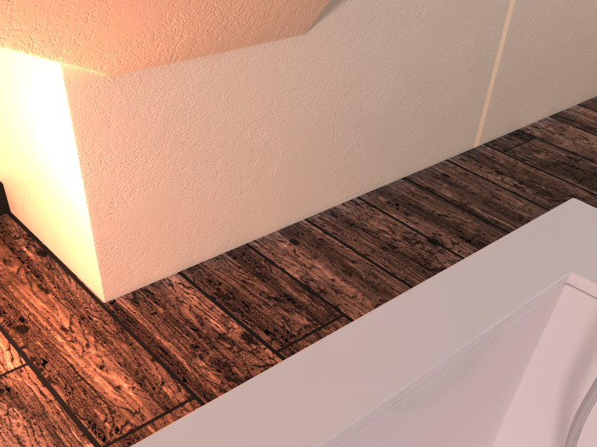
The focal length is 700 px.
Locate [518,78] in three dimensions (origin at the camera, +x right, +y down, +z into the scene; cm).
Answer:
(76, -51, 240)

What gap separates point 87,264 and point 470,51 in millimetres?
1287

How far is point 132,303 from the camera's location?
167 cm

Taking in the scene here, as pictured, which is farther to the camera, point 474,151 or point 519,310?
point 474,151

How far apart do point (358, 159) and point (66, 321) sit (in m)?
0.92

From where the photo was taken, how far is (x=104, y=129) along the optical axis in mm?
1419

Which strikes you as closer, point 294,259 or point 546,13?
point 294,259

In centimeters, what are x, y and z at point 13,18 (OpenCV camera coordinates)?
(-42, -30, 105)

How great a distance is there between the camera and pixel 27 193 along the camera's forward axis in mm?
1776

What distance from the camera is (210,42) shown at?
1444 millimetres

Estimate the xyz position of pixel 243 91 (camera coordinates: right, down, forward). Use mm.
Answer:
(-124, -302, 1609)

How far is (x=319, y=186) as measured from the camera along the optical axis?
1.98 m

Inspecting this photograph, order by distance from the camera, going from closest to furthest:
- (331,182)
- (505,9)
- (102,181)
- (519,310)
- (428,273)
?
(519,310), (102,181), (428,273), (331,182), (505,9)

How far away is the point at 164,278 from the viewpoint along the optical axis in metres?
1.76

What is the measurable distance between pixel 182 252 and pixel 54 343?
14.6 inches

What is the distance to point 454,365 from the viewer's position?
63cm

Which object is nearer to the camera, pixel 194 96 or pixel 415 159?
pixel 194 96

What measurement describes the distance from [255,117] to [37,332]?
0.70 metres

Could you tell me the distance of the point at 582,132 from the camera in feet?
8.56

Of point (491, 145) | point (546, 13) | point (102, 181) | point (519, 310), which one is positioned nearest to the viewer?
point (519, 310)

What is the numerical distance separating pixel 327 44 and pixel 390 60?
264 mm

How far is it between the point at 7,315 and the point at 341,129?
3.14 ft

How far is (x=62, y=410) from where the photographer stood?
55.2 inches
